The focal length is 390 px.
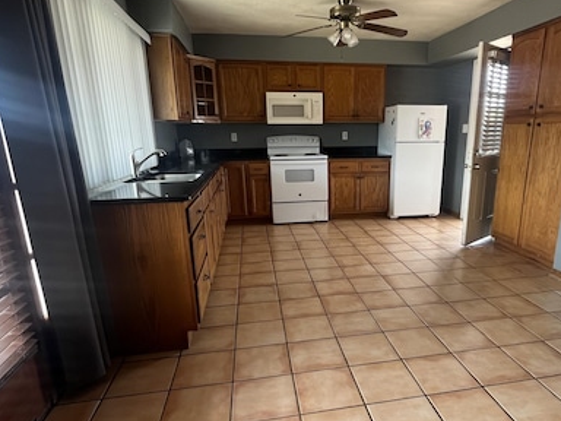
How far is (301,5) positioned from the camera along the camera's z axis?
3.89m

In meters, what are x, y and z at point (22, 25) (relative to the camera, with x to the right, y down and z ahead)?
(-0.97, -0.71, 1.74)

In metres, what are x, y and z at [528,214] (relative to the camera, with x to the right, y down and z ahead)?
(2.34, 0.04, 3.35)

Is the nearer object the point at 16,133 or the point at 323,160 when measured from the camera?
the point at 16,133

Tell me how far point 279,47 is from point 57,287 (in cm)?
429

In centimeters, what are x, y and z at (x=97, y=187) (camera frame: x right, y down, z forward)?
(-111, -12, 264)

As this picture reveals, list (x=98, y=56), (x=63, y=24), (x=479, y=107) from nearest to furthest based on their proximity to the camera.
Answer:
(x=63, y=24), (x=98, y=56), (x=479, y=107)

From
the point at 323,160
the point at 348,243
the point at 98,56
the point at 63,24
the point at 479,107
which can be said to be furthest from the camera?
the point at 323,160

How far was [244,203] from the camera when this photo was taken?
533 cm

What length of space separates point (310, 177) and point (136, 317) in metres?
3.24

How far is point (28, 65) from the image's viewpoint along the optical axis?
1.76 m

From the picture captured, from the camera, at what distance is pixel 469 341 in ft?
7.07

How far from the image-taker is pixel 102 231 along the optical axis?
222cm

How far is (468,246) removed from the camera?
3.95 meters

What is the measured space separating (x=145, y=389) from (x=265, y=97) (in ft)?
13.5

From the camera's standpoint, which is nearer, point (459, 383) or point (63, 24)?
point (459, 383)

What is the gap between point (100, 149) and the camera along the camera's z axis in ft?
9.09

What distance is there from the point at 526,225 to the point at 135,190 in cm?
331

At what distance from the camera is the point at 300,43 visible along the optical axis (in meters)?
5.27

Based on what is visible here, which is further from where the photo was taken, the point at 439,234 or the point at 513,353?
the point at 439,234

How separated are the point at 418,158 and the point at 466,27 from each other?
1.62m

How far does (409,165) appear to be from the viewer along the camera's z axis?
513 centimetres

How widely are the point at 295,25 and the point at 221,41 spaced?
1.06 meters
